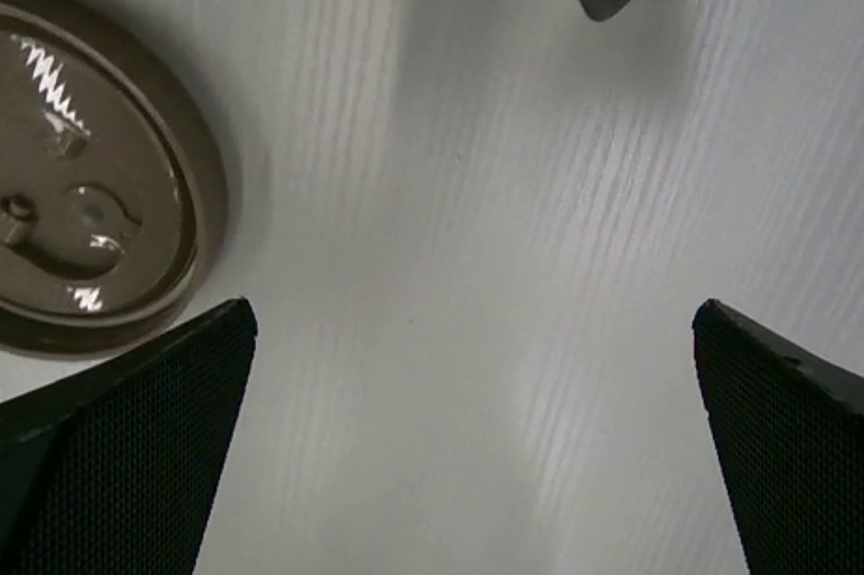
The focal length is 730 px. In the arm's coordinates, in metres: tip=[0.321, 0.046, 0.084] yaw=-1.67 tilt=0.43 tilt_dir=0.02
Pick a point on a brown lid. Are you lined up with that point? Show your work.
Brown lid: at (58, 182)
Spot straight below the gripper: (485, 173)
Error right in the image ~ -0.129 m
Error up in the image ~ -0.006 m
Image right, in the arm's axes = (cos(yaw), sin(yaw)) = (cos(-1.67), sin(-1.67)) = (-0.099, -0.995)
Image up, in the arm's axes = (-sin(yaw), cos(yaw)) = (0.995, -0.099)
Move = error right * image right + error up * image up = -0.129 * (-0.099, -0.995) + (-0.006) * (0.995, -0.099) = (0.007, 0.129) m
New position = tip + move = (0.321, 0.046) + (0.007, 0.129) = (0.328, 0.175) m
Length of the move = sqrt(0.007**2 + 0.129**2) = 0.129 m
Lined up (within 0.02 m)? 0.129 >= 0.02, so no
